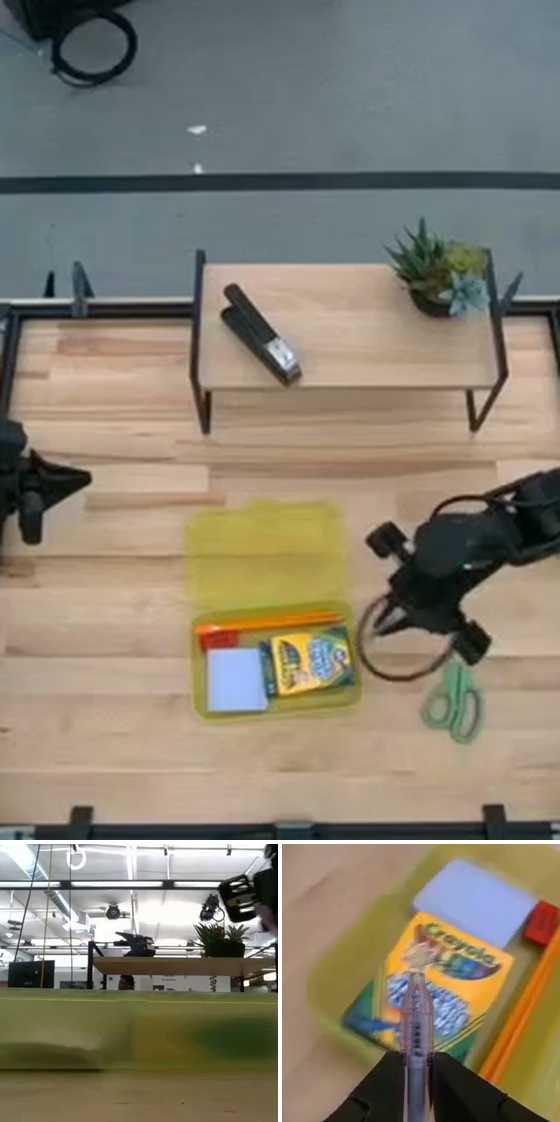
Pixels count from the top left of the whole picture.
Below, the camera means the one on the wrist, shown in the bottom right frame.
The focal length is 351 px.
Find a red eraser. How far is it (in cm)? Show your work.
Pixel: (543, 921)
Opposite edges: (528, 917), (555, 930)
Size in pixels = √((555 - 528)² + (930 - 917)²) = 30 px
Real size ≈ 2.3 cm
Depth = focal length × real size / size in pixels = 351 × 2.3 / 30 = 26.9 cm
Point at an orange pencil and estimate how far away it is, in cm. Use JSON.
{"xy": [532, 993], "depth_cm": 25.2}
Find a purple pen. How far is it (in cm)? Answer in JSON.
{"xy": [413, 1014], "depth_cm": 11.3}
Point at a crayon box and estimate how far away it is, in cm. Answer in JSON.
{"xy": [436, 986], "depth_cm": 21.9}
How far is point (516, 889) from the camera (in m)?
0.29
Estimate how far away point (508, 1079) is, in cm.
22.4
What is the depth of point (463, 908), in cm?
26.8
